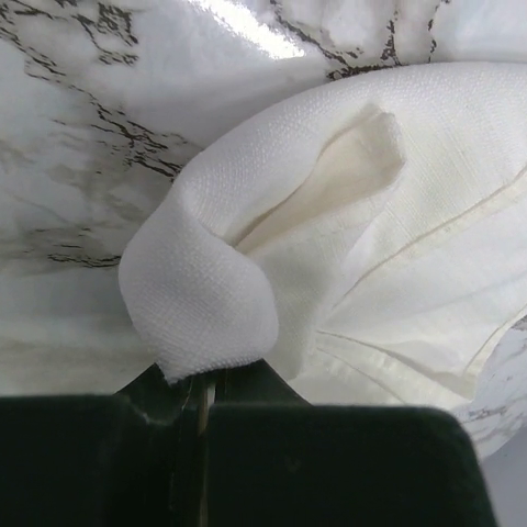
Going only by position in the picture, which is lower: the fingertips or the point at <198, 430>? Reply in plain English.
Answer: In the picture, the point at <198, 430> appears lower than the fingertips.
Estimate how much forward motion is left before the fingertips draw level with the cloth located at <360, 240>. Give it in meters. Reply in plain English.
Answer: For the fingertips to be even with the cloth located at <360, 240>, the arm must advance 0.025 m.
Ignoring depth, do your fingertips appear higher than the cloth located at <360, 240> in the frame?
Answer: No.
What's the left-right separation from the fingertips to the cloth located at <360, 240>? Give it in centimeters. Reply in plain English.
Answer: The lateral shift required before the jaws line up with the cloth located at <360, 240> is 5.0 cm right.
